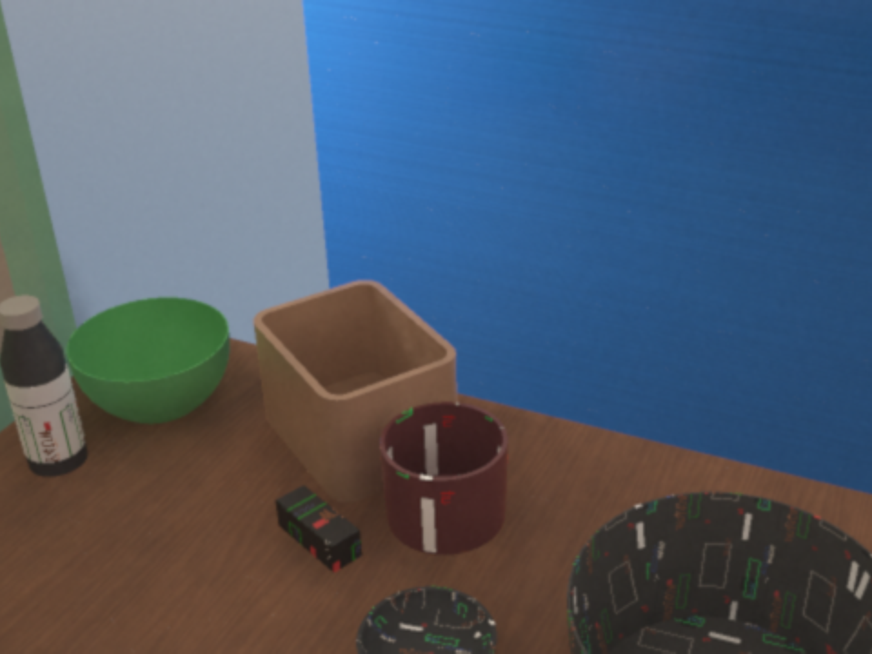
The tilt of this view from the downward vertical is 58°.
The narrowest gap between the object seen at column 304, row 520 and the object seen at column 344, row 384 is 23 mm.
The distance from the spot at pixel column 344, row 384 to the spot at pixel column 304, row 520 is 208 mm.
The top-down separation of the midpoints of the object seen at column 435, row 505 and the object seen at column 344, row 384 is 130 mm.
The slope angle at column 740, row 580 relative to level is 79°.
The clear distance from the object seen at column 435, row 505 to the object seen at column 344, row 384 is 4 mm.
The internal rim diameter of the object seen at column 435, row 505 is 89 mm.
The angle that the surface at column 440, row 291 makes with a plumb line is 0°.
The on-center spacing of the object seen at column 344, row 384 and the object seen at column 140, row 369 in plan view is 191 mm.
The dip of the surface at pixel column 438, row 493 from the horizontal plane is 90°.
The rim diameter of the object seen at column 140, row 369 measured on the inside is 133 mm.
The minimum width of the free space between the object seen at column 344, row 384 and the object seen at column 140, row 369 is 33 mm.
